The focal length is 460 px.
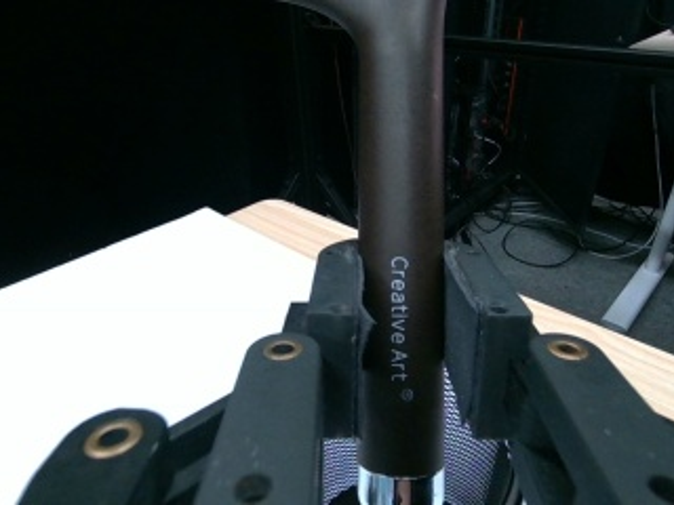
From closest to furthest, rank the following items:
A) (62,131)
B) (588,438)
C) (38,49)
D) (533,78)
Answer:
1. (588,438)
2. (38,49)
3. (62,131)
4. (533,78)

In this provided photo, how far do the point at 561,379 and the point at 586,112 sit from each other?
1.637 metres

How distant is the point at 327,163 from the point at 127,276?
4.076ft

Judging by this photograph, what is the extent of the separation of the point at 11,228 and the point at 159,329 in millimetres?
840

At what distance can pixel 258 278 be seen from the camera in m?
0.419

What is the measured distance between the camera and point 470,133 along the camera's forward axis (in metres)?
1.750

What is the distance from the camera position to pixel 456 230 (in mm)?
1732

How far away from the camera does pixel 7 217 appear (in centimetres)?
97.8

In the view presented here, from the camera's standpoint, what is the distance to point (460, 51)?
1014 millimetres

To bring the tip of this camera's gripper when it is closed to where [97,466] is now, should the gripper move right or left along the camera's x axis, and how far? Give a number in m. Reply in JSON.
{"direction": "left", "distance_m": 0.043}

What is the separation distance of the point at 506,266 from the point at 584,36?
75.1 cm

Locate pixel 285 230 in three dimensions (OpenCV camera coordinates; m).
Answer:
(-0.058, -0.025, 0.530)

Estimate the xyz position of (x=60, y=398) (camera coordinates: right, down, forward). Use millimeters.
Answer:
(-182, 97, 309)

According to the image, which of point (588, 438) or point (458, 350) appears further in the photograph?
point (458, 350)

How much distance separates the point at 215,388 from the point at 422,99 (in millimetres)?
273

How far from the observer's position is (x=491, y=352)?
7.3cm

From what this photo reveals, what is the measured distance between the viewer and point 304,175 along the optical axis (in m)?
1.574

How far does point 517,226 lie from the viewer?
1759mm

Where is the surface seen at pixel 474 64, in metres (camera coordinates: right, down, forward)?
(0.519, -0.707, 1.684)

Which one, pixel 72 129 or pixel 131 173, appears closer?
pixel 72 129

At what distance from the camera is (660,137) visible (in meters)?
1.394

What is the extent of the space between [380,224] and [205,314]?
0.321 meters

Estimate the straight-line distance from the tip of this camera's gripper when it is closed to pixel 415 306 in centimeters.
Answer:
2.8

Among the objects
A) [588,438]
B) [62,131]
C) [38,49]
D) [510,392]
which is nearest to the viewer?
[588,438]

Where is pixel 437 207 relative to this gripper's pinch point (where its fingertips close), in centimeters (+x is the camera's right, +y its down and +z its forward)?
(0.4, -1.7, -2.8)

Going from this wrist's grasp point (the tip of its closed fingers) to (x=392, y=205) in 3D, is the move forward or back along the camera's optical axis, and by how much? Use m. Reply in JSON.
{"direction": "back", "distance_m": 0.031}

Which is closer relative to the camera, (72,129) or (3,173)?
(3,173)
